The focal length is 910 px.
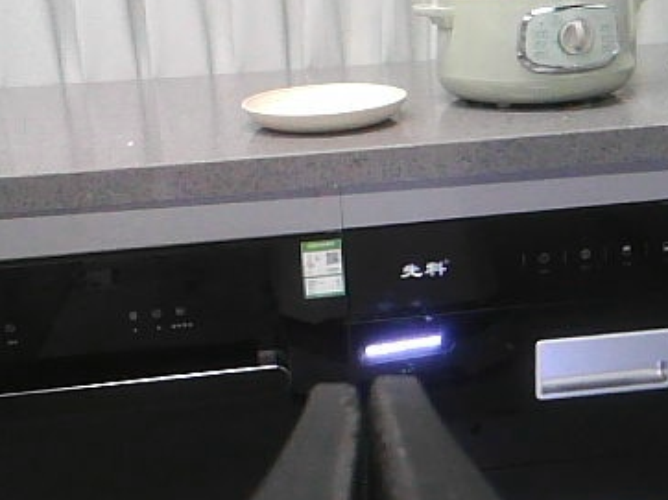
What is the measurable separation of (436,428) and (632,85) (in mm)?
1169

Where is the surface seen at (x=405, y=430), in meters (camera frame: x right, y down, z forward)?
(0.008, 0.020, 0.101)

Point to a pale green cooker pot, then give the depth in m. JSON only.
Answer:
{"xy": [539, 45], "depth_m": 1.016}

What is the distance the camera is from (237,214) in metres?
0.959

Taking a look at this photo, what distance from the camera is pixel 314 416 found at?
0.340 feet

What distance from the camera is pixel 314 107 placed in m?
1.121

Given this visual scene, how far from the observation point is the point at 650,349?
1057 mm

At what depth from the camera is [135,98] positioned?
133.6 cm

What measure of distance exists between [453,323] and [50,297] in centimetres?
43.3

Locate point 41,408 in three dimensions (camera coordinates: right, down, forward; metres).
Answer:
(-0.312, 0.169, 0.996)

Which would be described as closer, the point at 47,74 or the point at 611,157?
the point at 611,157

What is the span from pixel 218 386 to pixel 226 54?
717mm

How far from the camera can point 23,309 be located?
3.183ft

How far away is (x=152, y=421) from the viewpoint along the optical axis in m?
1.015

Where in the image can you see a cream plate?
(327, 106)

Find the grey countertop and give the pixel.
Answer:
(69, 150)

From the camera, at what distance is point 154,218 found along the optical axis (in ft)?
3.124

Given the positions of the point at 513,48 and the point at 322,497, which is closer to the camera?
the point at 322,497

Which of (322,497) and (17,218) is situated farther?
(17,218)

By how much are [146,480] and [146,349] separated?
0.154 meters
